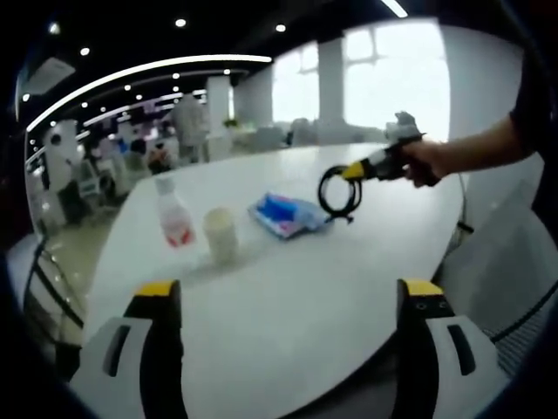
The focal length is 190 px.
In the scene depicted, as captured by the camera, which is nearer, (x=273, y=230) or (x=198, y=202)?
(x=273, y=230)

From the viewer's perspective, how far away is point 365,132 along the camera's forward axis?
252.5 centimetres

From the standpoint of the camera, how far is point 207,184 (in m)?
0.696

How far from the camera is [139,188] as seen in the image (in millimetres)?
714

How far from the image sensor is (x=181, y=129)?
215.5cm

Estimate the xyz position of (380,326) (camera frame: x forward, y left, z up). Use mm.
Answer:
(194, -132, -170)

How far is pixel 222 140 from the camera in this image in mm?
2995

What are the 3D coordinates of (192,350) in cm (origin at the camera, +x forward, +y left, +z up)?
(16.2, 12.3, -18.9)

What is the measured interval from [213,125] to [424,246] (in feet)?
18.735

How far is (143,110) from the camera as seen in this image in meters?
2.031

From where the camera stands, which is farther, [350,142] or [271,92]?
[271,92]

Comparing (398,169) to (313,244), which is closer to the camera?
(398,169)

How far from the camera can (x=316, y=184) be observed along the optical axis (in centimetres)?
68.1

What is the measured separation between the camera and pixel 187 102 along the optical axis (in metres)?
2.074

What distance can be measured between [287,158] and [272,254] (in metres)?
0.809

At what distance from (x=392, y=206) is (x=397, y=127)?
30.3 centimetres

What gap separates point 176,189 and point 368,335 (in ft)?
2.534
